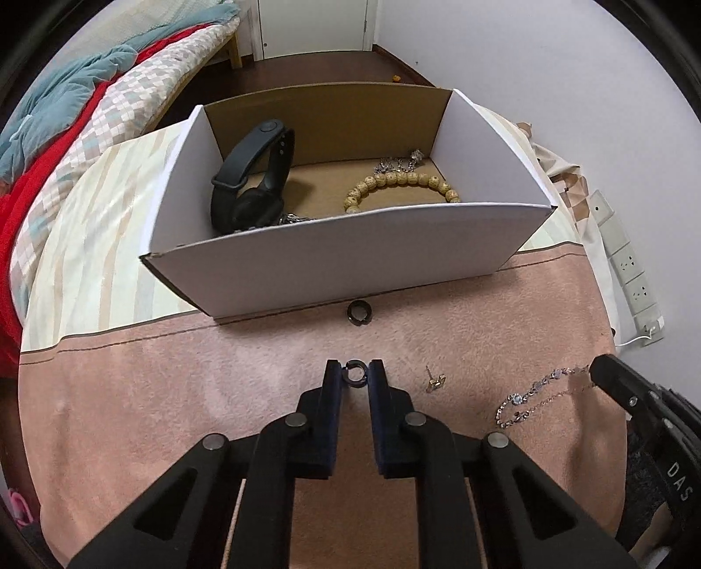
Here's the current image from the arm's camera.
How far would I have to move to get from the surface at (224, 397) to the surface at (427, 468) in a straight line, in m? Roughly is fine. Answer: 0.11 metres or so.
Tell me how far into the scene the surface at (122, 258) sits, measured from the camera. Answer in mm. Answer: I'd estimate 149 millimetres.
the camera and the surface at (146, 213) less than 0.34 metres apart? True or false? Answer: True
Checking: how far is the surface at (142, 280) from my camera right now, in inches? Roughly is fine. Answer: Roughly 6 inches from the viewpoint.
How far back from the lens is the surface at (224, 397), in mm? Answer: The surface at (224, 397) sits about 122 millimetres away.
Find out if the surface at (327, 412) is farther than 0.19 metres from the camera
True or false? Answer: False
